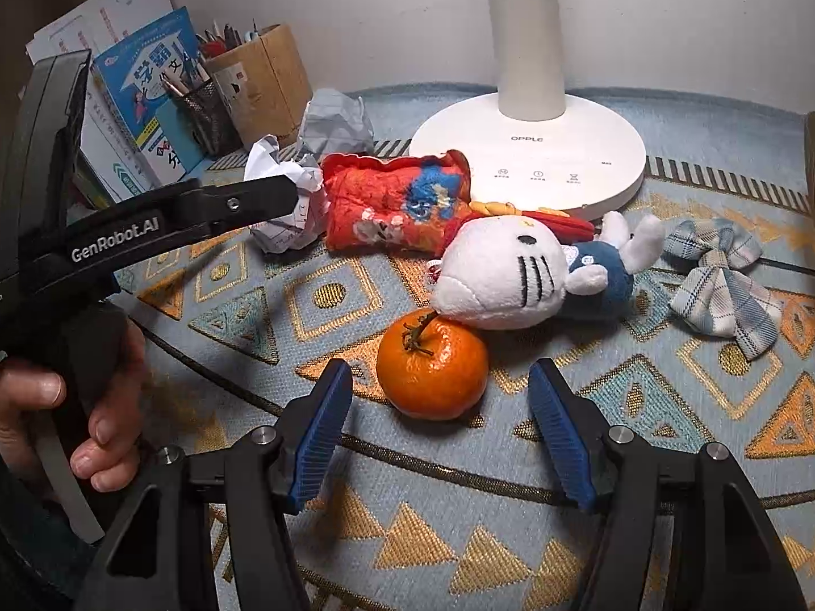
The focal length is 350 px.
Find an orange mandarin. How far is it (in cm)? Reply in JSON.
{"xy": [433, 370], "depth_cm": 10.6}
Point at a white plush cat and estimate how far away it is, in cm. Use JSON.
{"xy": [507, 279], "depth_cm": 10.9}
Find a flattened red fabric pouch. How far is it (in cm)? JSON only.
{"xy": [396, 205], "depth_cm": 16.8}
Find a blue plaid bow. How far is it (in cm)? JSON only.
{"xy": [717, 285], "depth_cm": 11.8}
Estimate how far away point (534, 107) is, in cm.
21.2
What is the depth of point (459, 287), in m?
0.112
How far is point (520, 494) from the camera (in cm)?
10.0
